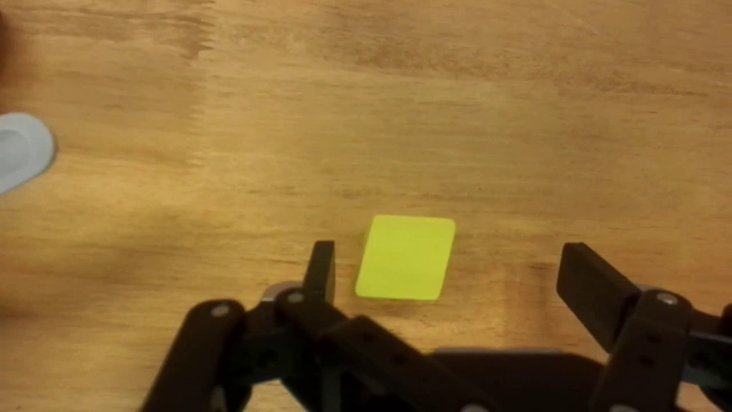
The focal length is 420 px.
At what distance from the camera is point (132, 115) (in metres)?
0.171

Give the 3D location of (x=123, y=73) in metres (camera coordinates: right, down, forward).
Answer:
(-0.100, -0.055, 0.171)

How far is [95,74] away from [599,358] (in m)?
0.240

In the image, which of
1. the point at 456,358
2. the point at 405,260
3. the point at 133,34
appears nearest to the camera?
the point at 456,358

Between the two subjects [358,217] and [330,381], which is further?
[358,217]

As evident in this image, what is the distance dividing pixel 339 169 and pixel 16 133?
0.339 feet

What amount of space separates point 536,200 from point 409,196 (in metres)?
0.054

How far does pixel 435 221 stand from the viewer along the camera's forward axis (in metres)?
0.141

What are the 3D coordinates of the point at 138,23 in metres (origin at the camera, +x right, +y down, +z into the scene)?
(-0.093, -0.075, 0.172)

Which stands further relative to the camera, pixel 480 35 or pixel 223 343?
pixel 480 35

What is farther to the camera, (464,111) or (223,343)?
(464,111)

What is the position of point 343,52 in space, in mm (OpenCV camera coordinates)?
(-10, -65, 175)

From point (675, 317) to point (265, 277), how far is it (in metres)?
0.137

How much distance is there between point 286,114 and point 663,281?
0.175 meters

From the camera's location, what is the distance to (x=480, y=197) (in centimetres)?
17.7

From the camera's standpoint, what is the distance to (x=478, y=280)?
17.6 cm

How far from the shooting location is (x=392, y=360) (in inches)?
3.31

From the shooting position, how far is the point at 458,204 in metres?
0.176

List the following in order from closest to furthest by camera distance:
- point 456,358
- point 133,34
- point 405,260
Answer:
point 456,358 < point 405,260 < point 133,34

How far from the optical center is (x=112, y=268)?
17.0cm

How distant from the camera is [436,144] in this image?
17.6 cm

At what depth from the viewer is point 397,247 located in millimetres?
141

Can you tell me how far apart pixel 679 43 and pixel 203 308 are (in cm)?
21.3
